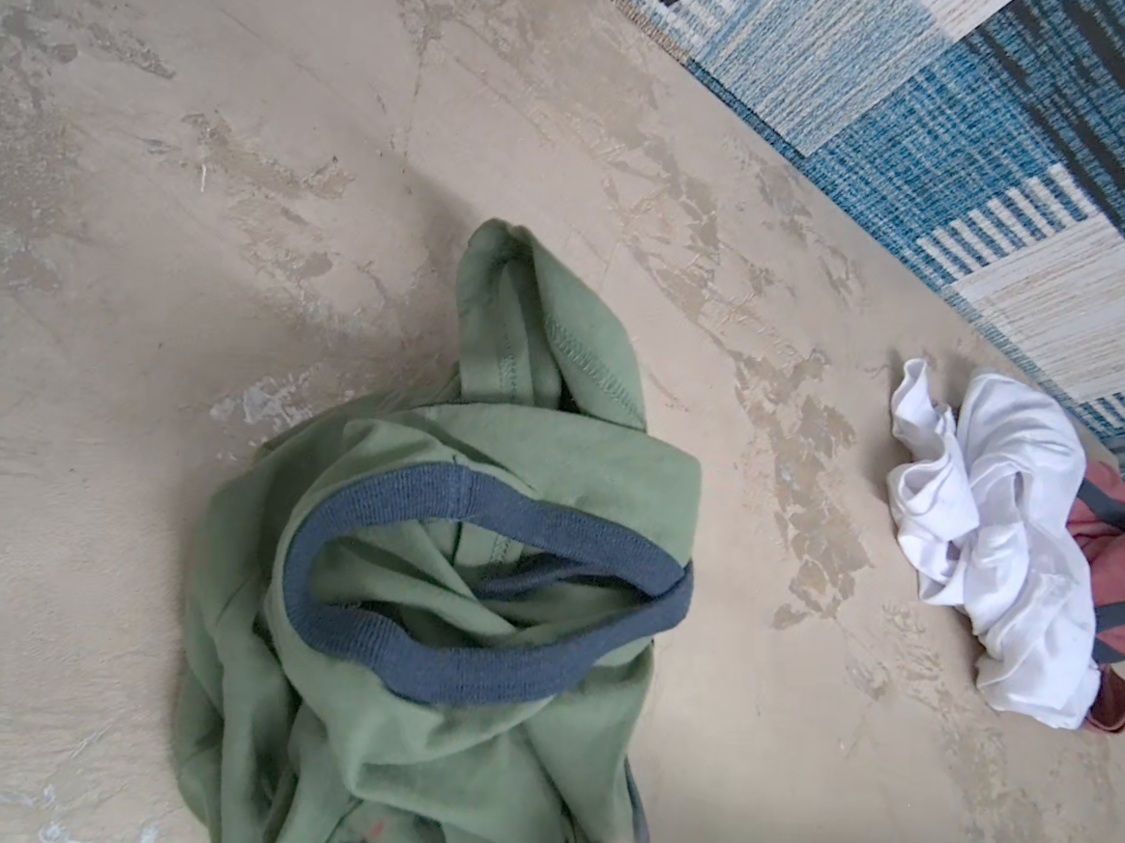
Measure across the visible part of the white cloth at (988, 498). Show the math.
True size ≈ 25.2 cm
Endpoints: (980, 374), (1002, 709)
Apparent size = √((1002 - 980)² + (709 - 374)²) = 336 px
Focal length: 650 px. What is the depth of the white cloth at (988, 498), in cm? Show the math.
Distance = focal length · true size / apparent size = 650 · 25.2 / 336 = 48.8 cm
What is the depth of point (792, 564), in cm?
42.6
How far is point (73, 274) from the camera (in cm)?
25.1
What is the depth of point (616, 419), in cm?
24.0
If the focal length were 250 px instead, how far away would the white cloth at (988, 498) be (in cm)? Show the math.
Distance = focal length · true size / apparent size = 250 · 25.2 / 336 = 18.8 cm
